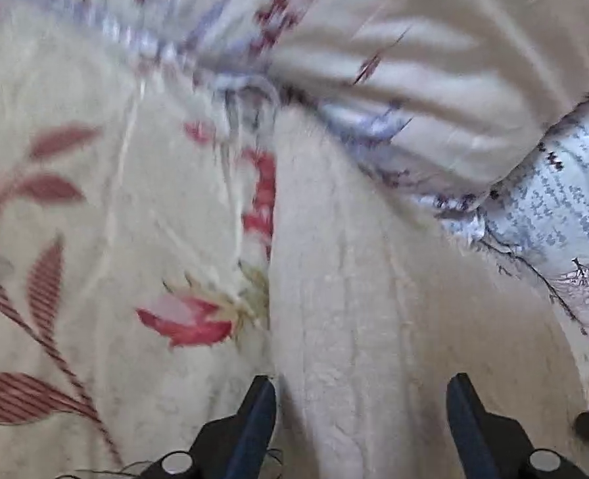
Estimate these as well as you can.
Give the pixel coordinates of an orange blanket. I can't tell, because I don't see any orange blanket.
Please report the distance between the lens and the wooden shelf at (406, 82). I'd need a view that shows the wooden shelf, and this one doesn't.
Do you have the floral bedspread in sight? Return a boolean. True
